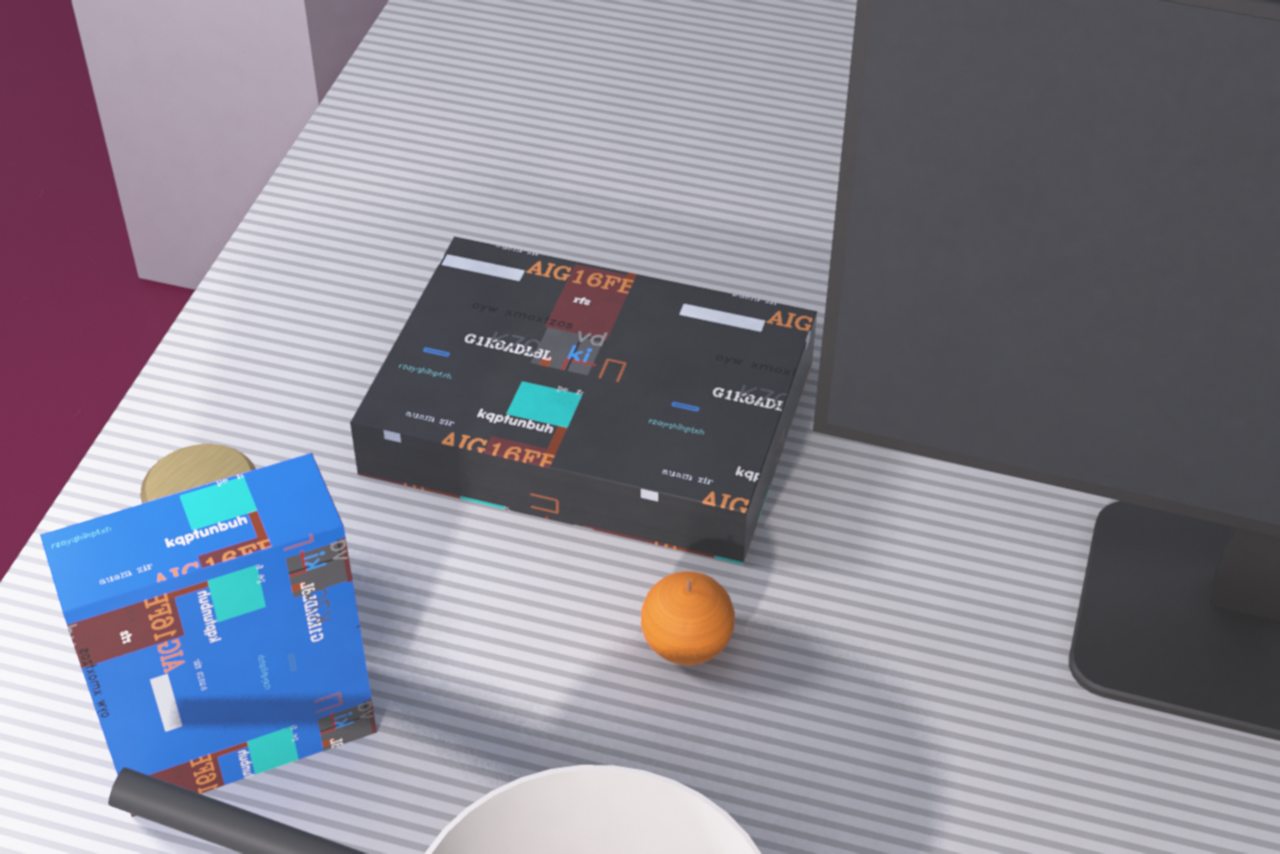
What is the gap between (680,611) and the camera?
4.023 feet

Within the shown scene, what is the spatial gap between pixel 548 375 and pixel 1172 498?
1.423ft

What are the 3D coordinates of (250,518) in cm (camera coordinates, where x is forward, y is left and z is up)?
(108.2, 21.7, -5.1)

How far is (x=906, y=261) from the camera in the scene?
1146 millimetres

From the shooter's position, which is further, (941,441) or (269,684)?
(941,441)

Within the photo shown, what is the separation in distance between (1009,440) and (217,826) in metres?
0.54

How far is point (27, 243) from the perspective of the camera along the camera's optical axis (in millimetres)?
2667

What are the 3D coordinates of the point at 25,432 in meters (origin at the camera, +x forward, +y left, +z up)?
(2.422, 0.767, -0.007)

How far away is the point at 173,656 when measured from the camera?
1.09 meters

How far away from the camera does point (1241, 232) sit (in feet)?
3.48

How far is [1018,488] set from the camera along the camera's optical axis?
4.499 feet

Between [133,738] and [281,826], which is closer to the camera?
[281,826]

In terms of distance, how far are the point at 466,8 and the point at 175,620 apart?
33.74 inches

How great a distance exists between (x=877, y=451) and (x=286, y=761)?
47.4 centimetres

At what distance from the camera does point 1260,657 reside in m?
1.26

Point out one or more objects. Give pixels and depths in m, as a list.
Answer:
- box [589,398]: 1.352 m

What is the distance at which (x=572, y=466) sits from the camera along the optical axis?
4.291 ft

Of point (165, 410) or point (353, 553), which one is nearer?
point (353, 553)
